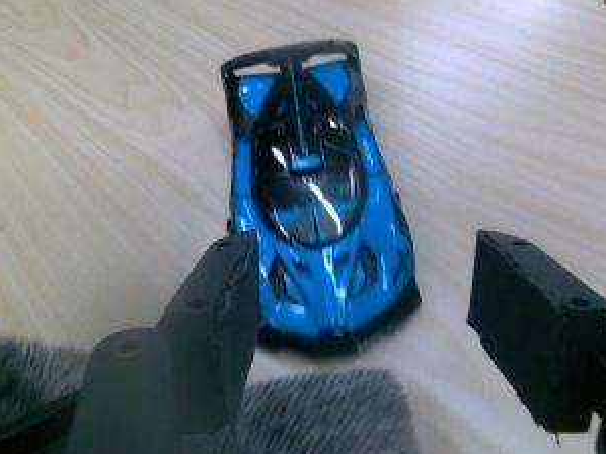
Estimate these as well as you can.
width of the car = 6.5 centimeters
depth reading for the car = 16.9 centimeters
